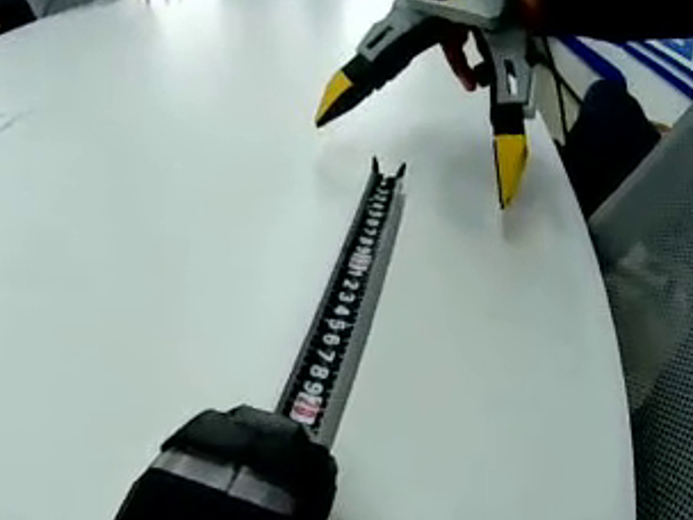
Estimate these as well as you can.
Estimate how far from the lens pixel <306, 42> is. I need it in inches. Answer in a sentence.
The camera is separated from pixel <306, 42> by 29.3 in.
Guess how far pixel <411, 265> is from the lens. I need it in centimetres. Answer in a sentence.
From where the picture was taken, pixel <411, 265> is about 29.8 cm away.
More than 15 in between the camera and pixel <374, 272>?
no
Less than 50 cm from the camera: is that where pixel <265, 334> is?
yes
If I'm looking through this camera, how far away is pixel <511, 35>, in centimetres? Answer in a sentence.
The camera is separated from pixel <511, 35> by 31.3 cm.
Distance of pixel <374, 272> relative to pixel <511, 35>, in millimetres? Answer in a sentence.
Pixel <374, 272> lies at a distance from pixel <511, 35> of about 209 mm.
